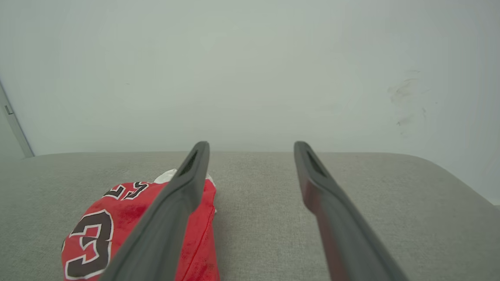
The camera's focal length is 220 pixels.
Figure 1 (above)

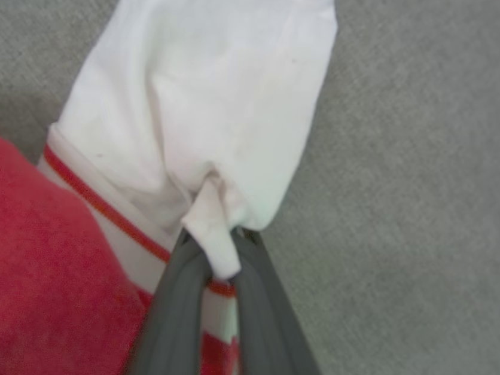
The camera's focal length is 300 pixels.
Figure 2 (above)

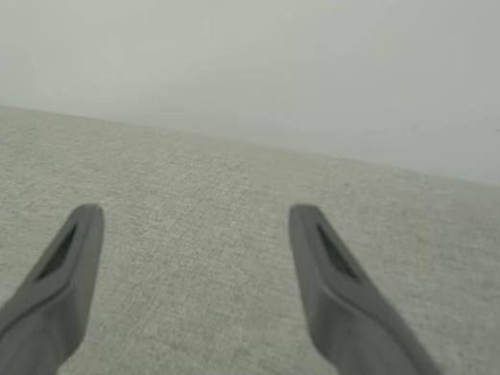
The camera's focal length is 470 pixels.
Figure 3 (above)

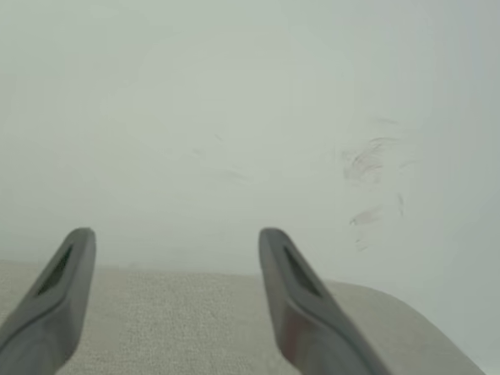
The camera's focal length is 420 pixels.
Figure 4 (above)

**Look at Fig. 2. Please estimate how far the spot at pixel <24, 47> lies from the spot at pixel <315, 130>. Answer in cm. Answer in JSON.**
{"result_cm": 10.6}

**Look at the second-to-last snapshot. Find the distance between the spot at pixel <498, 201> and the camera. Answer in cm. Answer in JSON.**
{"result_cm": 26.7}

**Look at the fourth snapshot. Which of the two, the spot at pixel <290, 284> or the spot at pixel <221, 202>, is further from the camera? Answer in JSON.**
{"result": "spot at pixel <221, 202>"}

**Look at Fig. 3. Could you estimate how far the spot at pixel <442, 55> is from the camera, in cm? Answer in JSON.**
{"result_cm": 43.7}

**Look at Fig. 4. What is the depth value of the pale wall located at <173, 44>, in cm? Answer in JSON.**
{"result_cm": 54.1}

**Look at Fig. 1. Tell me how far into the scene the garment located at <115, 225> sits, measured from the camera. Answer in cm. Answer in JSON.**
{"result_cm": 22.8}

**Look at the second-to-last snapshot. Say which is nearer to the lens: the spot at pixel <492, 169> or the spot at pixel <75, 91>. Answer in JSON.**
{"result": "spot at pixel <492, 169>"}

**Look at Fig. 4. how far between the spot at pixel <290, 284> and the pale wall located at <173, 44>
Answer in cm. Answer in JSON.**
{"result_cm": 51.1}

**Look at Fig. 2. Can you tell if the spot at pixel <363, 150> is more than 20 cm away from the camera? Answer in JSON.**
{"result": false}

